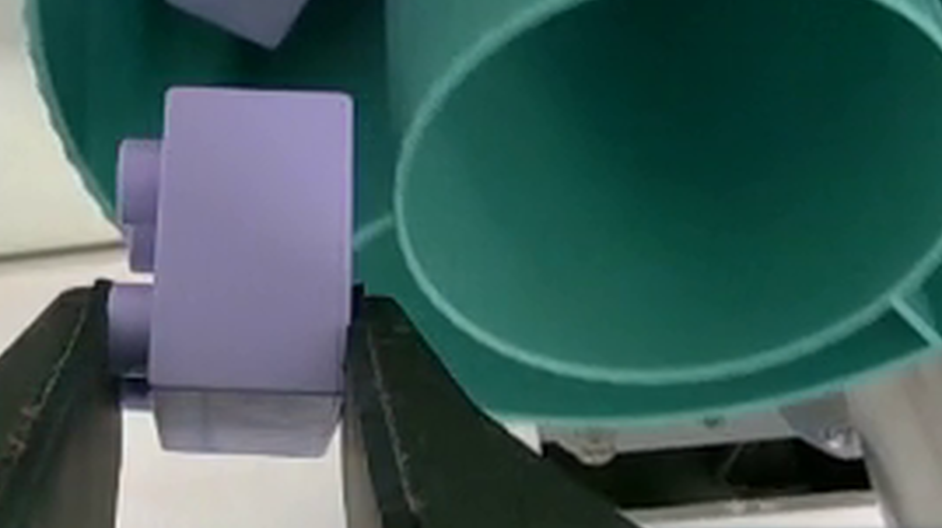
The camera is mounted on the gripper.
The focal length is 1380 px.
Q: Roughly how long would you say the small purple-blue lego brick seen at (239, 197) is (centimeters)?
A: 4 cm
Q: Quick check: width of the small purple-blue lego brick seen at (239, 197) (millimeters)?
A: 19 mm
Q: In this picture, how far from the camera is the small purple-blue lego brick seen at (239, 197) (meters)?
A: 0.14 m
